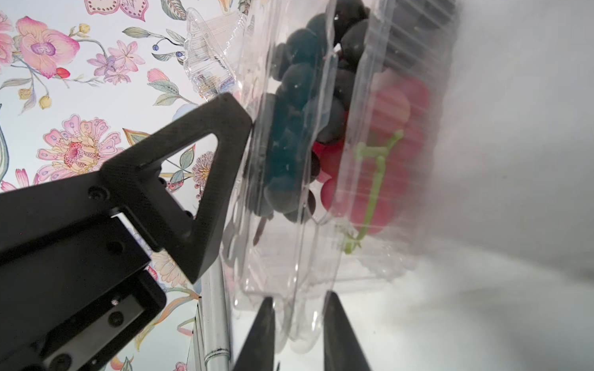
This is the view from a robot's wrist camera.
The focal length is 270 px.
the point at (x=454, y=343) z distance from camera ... 4.1 in
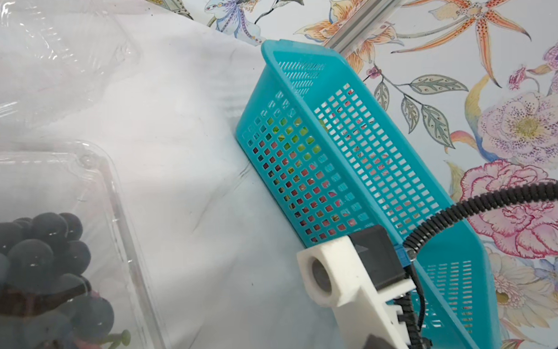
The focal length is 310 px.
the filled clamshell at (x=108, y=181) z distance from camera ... 8.8 in
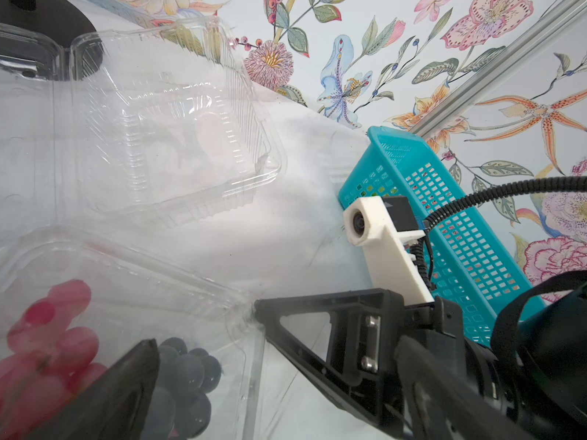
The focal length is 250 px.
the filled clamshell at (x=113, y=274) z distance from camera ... 6.4 in
